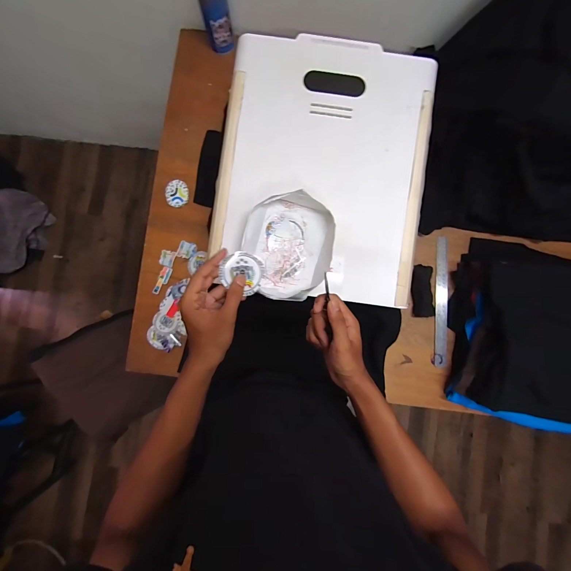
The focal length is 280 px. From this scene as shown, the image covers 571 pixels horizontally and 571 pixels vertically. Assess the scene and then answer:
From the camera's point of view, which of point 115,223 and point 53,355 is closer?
point 53,355

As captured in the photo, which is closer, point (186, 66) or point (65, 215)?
point (186, 66)

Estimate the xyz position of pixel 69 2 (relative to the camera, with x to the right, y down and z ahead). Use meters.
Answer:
(-0.993, -1.298, 1.300)

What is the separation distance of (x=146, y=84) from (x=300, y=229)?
1.63 meters

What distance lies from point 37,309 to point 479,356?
76.08 inches

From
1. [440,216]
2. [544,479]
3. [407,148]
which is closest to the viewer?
[407,148]

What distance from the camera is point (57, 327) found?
4.956 feet

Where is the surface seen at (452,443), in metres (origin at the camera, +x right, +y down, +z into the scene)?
(0.862, 0.813, 1.458)

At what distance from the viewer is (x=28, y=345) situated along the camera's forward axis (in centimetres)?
150.1

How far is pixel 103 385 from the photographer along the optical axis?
923 mm

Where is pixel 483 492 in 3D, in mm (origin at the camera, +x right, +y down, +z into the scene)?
(1021, 1070, 1462)

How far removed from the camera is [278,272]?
0.54 meters

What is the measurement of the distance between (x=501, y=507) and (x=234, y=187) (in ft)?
6.64

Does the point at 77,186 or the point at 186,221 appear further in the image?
the point at 77,186

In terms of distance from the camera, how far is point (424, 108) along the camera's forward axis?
55.9 cm

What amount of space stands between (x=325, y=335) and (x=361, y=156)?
1.203 feet

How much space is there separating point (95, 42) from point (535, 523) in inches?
131.27

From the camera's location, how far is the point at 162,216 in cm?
70.8

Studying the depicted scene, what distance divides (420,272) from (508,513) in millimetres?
1666

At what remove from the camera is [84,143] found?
1545 millimetres

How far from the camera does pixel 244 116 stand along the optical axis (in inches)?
21.96

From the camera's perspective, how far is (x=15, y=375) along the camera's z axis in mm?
1516

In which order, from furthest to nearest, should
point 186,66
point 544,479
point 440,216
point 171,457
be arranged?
1. point 544,479
2. point 186,66
3. point 440,216
4. point 171,457
